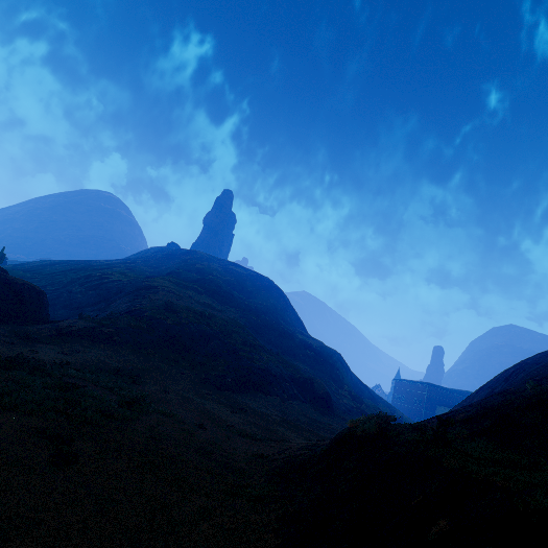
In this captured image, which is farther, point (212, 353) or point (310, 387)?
point (310, 387)

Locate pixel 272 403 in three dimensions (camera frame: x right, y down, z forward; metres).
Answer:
(-0.11, 11.15, 29.39)

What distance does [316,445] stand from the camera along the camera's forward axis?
11.8m

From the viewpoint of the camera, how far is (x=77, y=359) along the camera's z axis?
62.4ft

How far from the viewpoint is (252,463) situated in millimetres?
9915

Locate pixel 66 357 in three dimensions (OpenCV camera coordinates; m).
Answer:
(-11.60, 4.66, 18.68)

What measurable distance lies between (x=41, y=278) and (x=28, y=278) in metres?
1.88

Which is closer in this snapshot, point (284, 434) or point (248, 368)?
point (284, 434)

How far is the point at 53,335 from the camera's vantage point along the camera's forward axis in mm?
22825

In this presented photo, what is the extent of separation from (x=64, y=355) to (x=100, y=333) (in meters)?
6.07

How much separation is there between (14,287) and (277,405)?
2226cm

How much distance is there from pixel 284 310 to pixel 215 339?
3995cm

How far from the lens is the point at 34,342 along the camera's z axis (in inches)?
784

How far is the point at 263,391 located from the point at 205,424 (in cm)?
1733

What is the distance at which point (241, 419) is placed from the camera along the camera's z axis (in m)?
18.0

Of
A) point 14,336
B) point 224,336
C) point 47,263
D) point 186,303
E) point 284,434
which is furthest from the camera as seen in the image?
point 47,263

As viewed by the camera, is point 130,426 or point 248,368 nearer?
point 130,426

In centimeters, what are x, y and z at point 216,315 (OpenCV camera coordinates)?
(-730, 529, 4249)

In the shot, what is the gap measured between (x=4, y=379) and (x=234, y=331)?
30.4 meters

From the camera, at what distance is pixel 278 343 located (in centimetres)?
5684

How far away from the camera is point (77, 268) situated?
61.6 metres

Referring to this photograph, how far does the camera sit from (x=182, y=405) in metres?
16.4

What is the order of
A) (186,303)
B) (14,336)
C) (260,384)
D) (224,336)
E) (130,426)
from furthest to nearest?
(186,303), (224,336), (260,384), (14,336), (130,426)
